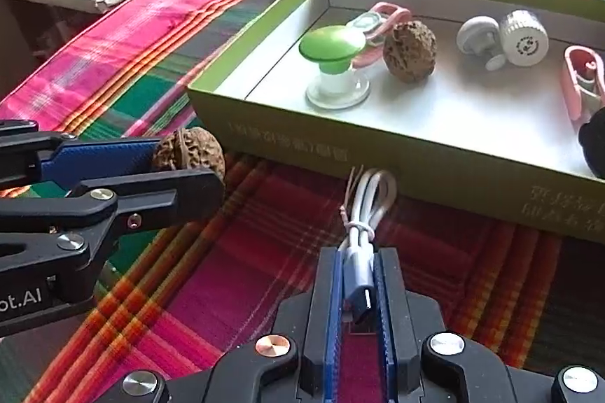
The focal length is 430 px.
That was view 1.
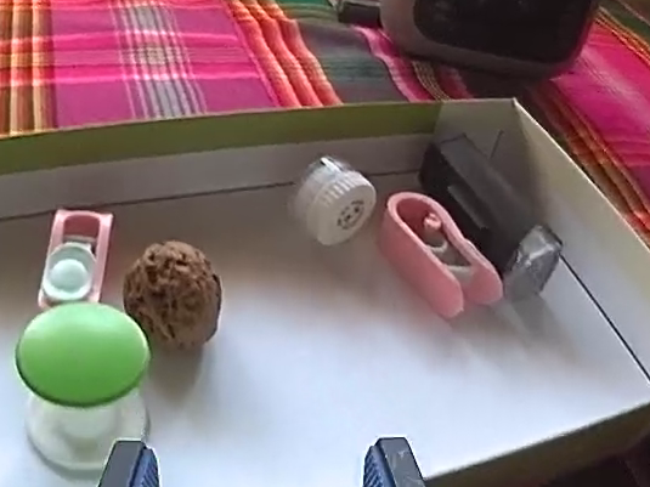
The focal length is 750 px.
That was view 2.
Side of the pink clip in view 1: right.
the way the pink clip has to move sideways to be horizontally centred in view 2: right.
